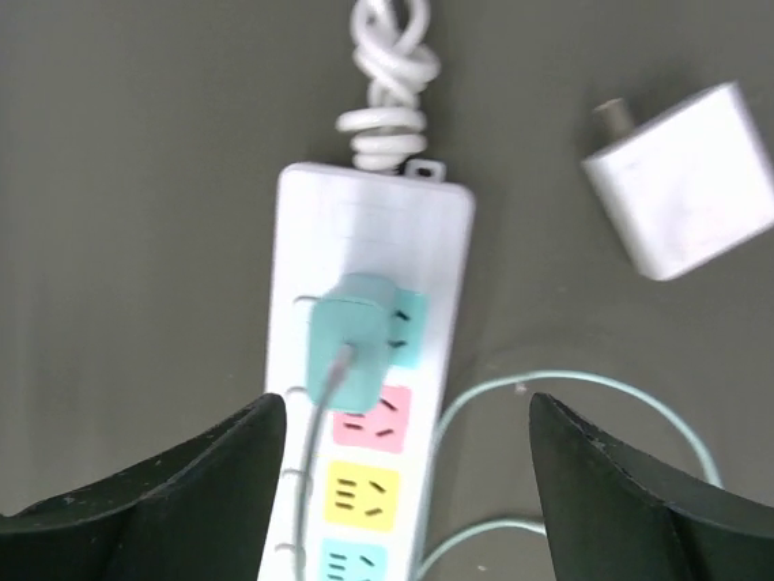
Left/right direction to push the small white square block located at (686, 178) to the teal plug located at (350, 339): left.
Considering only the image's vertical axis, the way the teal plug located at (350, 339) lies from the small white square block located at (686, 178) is down.
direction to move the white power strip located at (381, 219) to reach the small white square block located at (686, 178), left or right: right
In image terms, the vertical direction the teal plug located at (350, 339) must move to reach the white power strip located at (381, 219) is up.
